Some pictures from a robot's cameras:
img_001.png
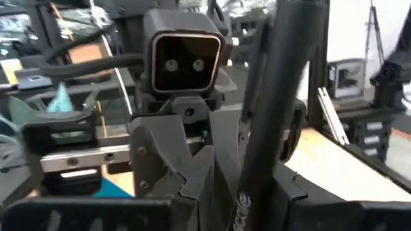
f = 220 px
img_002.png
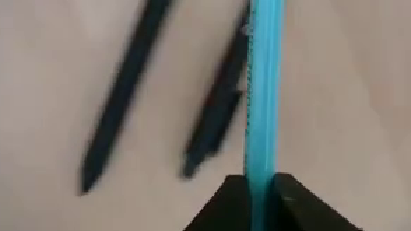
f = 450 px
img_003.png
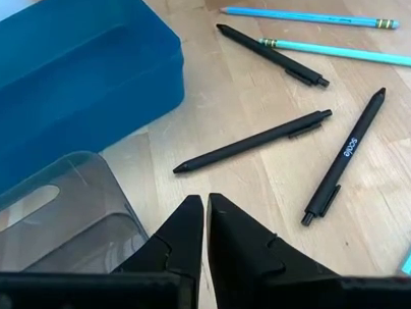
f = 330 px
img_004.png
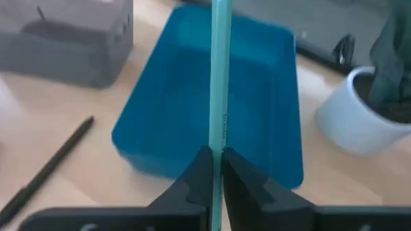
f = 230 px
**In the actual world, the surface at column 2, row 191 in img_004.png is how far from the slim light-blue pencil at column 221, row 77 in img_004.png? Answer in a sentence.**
Measured in 3D, the distance from the surface at column 2, row 191 in img_004.png to the slim light-blue pencil at column 221, row 77 in img_004.png is 11.4 inches.

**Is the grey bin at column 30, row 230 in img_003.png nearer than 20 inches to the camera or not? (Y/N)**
Y.

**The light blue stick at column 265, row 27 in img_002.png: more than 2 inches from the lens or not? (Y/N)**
Y.

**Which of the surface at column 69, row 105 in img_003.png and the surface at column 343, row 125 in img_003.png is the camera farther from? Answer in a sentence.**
Between the surface at column 343, row 125 in img_003.png and the surface at column 69, row 105 in img_003.png, the one that lies farther from the camera is the surface at column 69, row 105 in img_003.png.

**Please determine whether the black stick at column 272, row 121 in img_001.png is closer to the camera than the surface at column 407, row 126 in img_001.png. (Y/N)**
Y.

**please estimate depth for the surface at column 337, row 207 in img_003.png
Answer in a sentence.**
Along the camera's viewing axis, the surface at column 337, row 207 in img_003.png is 10.0 inches out.

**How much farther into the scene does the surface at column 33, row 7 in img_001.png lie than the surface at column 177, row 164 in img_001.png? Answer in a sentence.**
The surface at column 33, row 7 in img_001.png is farther from the camera than the surface at column 177, row 164 in img_001.png by 28.5 inches.

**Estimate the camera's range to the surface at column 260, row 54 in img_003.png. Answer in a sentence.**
The distance from the camera to the surface at column 260, row 54 in img_003.png is 13.7 inches.

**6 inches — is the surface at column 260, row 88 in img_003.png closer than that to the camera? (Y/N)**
N.

